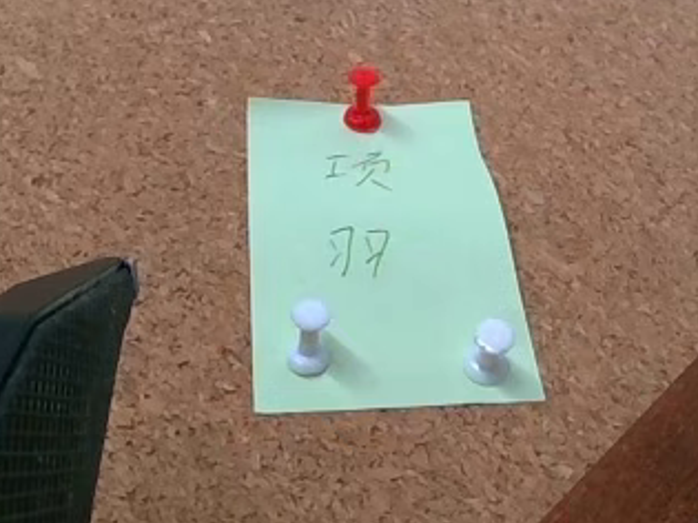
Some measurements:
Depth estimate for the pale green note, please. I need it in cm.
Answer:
16.8 cm.
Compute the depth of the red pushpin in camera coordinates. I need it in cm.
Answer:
18.8 cm.
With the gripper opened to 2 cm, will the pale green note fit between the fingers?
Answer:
No.
